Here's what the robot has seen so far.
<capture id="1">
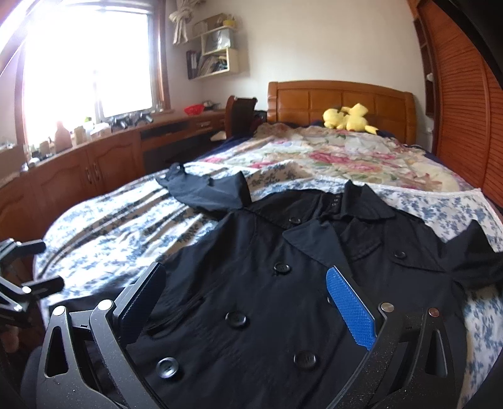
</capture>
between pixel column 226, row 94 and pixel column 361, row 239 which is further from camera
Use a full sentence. Between pixel column 226, row 94 and pixel column 361, row 239, the object deeper in the scene is pixel column 226, row 94.
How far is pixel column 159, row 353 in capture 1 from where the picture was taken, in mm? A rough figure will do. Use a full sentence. The camera sees pixel column 159, row 353 in capture 1 at a depth of 145 mm.
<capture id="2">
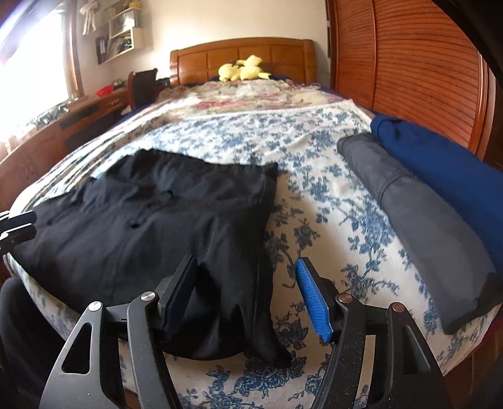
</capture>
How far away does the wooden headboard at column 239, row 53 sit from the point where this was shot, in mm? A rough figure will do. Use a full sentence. The camera is separated from the wooden headboard at column 239, row 53 by 1416 mm.
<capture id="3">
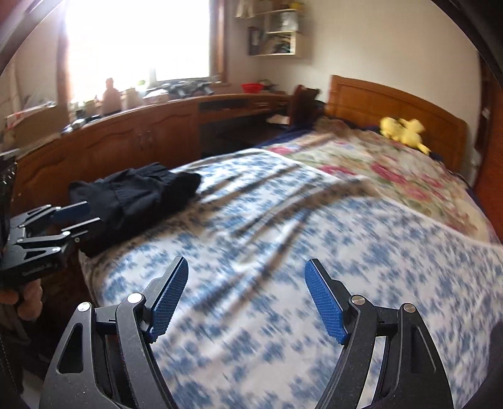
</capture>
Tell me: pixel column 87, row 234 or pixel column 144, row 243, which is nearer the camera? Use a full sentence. Of the two, pixel column 87, row 234 and pixel column 144, row 243, the one nearest the camera is pixel column 87, row 234.
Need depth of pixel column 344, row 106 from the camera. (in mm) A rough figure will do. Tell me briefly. The depth of pixel column 344, row 106 is 1456 mm.
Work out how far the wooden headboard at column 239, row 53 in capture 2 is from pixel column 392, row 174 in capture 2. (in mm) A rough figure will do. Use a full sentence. Going straight from the wooden headboard at column 239, row 53 in capture 2 to pixel column 392, row 174 in capture 2 covers 1905 mm.
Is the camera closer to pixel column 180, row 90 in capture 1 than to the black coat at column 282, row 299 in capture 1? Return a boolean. false
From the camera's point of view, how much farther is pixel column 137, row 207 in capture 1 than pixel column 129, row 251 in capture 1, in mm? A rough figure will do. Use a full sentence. Subtracting the depth of pixel column 129, row 251 in capture 1 from that of pixel column 137, row 207 in capture 1 gives 157 mm.
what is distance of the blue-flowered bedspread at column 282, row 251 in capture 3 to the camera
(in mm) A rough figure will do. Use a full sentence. Looking through the camera, the blue-flowered bedspread at column 282, row 251 in capture 3 is about 373 mm away.
